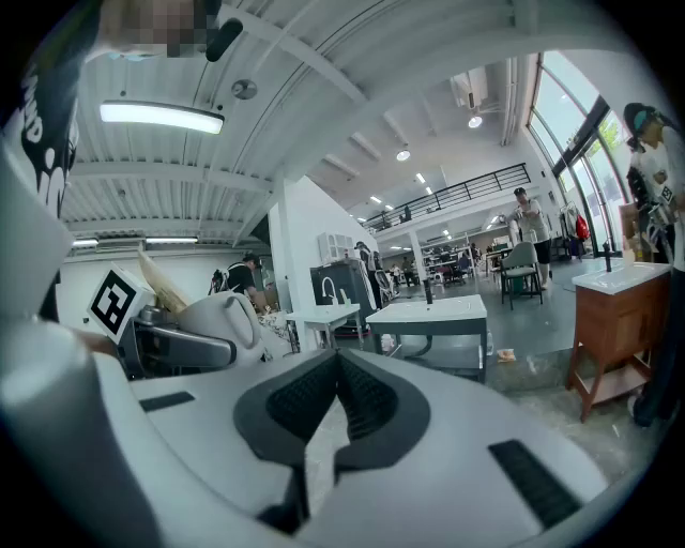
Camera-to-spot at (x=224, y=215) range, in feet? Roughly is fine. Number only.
10
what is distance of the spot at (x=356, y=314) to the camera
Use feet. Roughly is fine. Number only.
5
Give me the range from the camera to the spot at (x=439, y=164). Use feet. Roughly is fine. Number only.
16
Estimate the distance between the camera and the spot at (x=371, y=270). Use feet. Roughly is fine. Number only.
10
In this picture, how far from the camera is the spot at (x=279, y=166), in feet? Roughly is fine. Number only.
7
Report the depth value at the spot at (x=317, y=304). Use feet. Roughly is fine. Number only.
7
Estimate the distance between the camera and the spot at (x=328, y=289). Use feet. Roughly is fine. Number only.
6
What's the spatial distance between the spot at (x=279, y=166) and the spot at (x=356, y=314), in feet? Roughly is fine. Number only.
8
